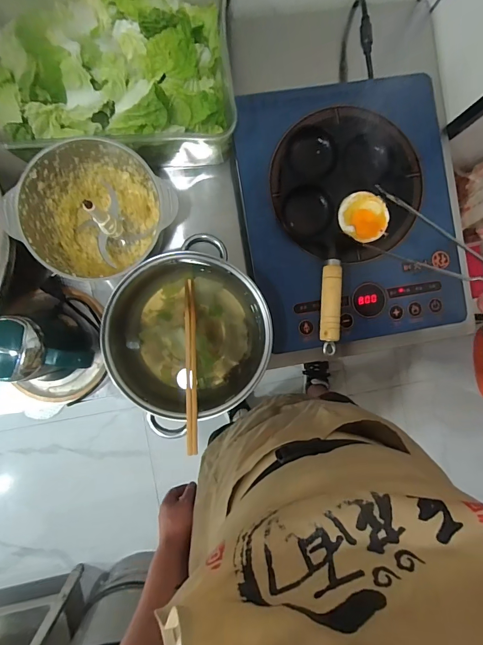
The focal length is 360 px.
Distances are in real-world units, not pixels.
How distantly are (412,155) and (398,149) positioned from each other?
29mm

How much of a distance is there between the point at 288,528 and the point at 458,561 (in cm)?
11.4

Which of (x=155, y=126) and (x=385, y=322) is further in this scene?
(x=385, y=322)

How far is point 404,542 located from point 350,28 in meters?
0.777

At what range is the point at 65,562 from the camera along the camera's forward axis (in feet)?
4.776

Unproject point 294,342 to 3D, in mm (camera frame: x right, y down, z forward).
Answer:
(80, 31, 543)

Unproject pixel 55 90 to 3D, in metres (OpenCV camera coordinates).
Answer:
(-0.255, -0.316, 0.490)

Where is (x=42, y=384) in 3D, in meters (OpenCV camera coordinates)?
(-0.312, 0.096, 0.560)

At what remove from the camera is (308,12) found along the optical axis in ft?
2.033

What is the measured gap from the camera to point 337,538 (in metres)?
0.264

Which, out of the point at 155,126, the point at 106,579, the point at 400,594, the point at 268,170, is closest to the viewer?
the point at 400,594

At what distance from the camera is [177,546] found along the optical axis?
1.810 ft

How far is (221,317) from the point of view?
0.602m

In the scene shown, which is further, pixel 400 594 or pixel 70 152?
pixel 70 152

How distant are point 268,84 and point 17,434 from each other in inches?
53.50

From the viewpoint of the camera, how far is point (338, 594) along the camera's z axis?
0.803 ft

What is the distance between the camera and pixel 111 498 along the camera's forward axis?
1.585 metres

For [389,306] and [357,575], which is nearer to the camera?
[357,575]

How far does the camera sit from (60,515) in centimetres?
150.7

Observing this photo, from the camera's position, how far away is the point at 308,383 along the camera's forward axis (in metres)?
1.340

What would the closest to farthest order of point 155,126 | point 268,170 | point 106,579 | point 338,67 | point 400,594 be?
point 400,594 → point 155,126 → point 268,170 → point 338,67 → point 106,579

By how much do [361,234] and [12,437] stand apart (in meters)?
1.384

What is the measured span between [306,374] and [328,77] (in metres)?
0.952
